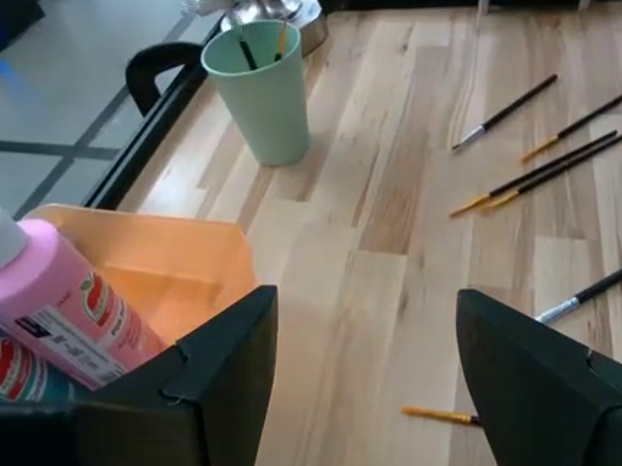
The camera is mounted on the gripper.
**Question:** Tell me how far into the scene the spot at pixel (10, 136) sits, measured from the camera. (in centimetres) Round it. Spell it out.
**Answer:** Two hundred twenty-three centimetres.

**Question:** Tell me how far into the scene the spot at pixel (524, 361) sits, measured from the camera. (in centimetres) Round it. Spell it out.
**Answer:** Seven centimetres.

**Question:** Tell me how far into the scene the spot at pixel (569, 332) sits, measured from the camera. (in centimetres) Round it. Spell it out.
**Answer:** Twenty-eight centimetres.

**Question:** Tell me how far into the scene the spot at pixel (361, 28) sits, measured from the camera. (in centimetres) Round it. Spell it out.
**Answer:** Fifty-seven centimetres.

**Question:** Tell me how far into the scene the spot at pixel (263, 439) sits, measured from the camera. (in centimetres) Round it. Spell it out.
**Answer:** Twenty-eight centimetres.

**Question:** Tell me how far into the scene the spot at pixel (234, 462) sits, measured from the camera. (in centimetres) Round it. Spell it out.
**Answer:** Seven centimetres.

**Question:** What is the depth value of the spot at pixel (563, 421) (centimetres)? Round it. Spell it out.
**Answer:** Six centimetres.

